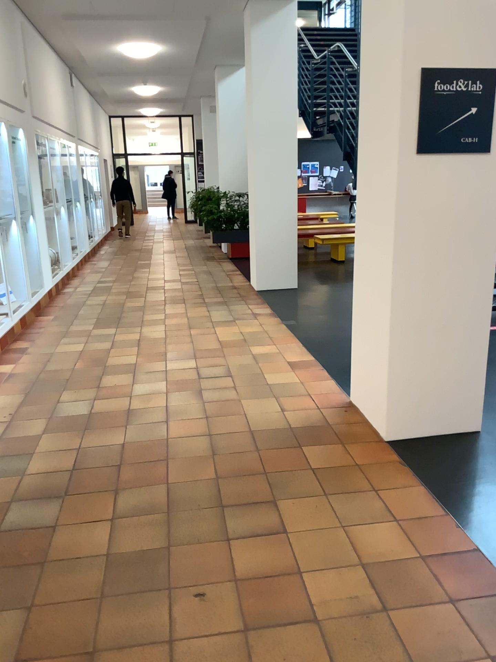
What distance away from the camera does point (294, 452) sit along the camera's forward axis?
121 inches

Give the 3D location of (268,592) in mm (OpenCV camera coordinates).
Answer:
(81, 994, 2027)

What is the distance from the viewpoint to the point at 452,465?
2873 mm

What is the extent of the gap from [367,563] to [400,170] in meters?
1.88

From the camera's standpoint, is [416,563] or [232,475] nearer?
[416,563]

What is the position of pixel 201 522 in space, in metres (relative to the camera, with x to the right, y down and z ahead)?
(-0.20, 0.90, 2.47)

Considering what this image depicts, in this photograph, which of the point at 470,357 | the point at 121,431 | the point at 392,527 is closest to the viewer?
the point at 392,527

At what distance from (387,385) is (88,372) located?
8.30 ft

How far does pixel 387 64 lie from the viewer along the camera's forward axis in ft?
9.23

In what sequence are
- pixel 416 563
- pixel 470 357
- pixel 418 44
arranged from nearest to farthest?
pixel 416 563 → pixel 418 44 → pixel 470 357

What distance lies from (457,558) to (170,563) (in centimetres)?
115

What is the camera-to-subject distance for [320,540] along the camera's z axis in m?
2.31

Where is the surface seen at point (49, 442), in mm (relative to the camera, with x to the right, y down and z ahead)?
(-1188, 711, 3285)

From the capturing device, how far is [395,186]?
2.86 m

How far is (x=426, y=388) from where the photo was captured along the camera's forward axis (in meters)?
3.15

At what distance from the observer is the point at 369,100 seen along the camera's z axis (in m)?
2.95

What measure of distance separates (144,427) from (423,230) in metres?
2.02

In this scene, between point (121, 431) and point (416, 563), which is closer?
point (416, 563)

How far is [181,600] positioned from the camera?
2.01 m

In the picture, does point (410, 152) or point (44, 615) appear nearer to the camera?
point (44, 615)

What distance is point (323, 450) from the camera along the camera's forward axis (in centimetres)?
310

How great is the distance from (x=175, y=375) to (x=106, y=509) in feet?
5.96

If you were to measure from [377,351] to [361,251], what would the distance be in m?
0.61
